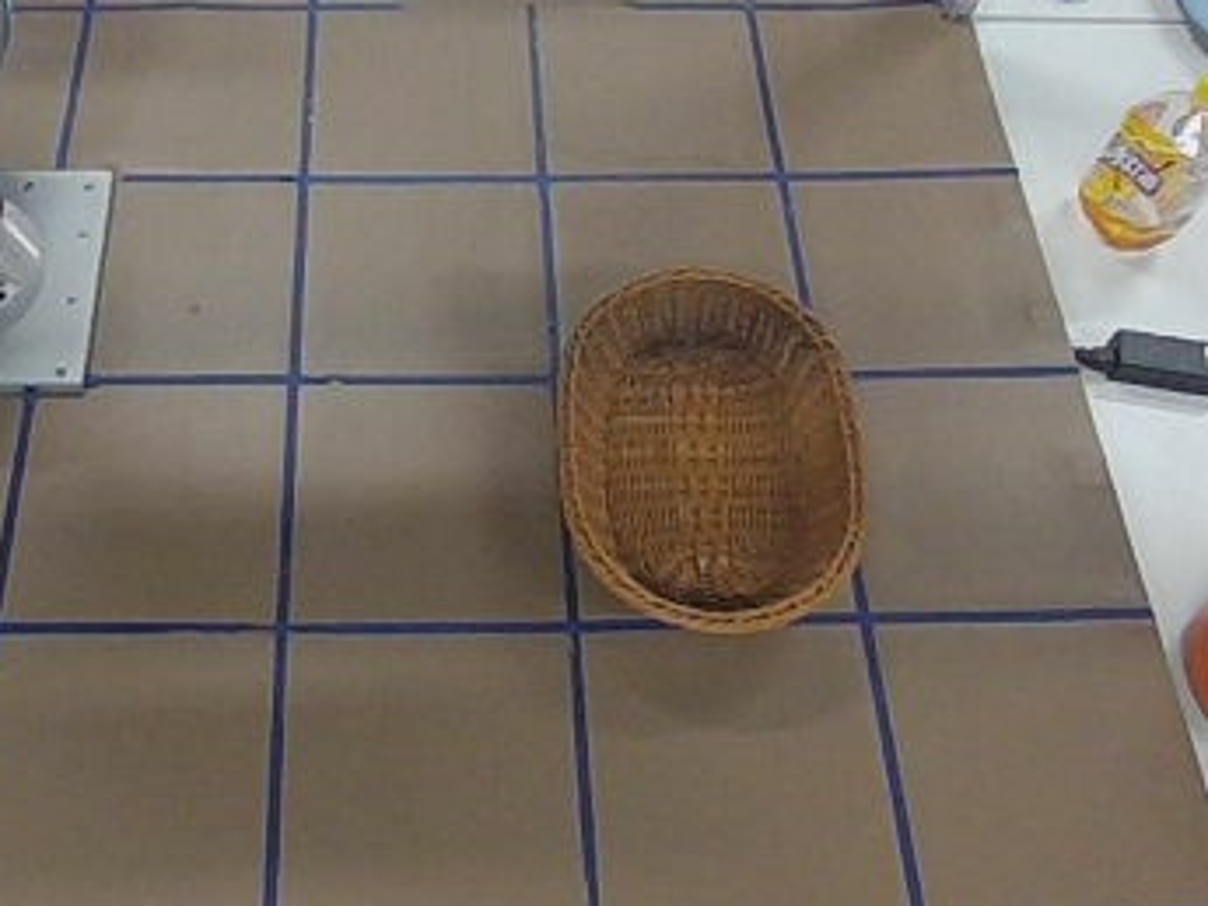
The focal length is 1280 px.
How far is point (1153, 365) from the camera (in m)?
1.25
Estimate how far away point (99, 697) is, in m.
1.03
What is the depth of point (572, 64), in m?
1.38
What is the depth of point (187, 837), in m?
0.98
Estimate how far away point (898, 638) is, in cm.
105.4
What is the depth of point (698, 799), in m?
0.99
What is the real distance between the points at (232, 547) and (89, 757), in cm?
20.8
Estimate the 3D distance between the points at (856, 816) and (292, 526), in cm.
50.9
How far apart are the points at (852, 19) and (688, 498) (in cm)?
64.3
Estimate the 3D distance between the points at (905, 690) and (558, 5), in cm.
82.0
